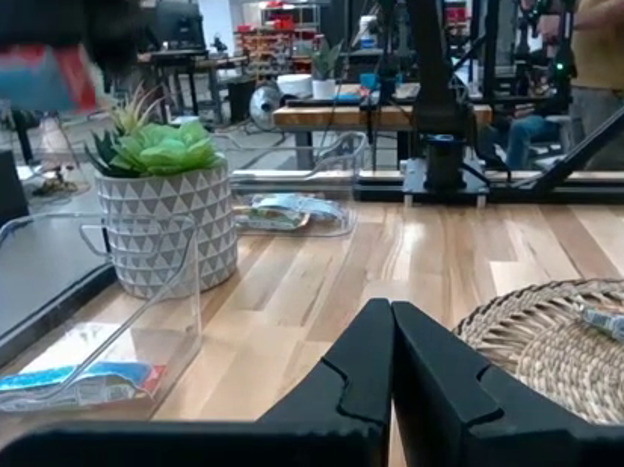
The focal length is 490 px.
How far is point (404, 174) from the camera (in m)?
0.859
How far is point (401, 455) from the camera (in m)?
0.303
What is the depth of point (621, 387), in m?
0.343
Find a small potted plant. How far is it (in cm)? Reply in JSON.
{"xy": [159, 162], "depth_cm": 45.2}
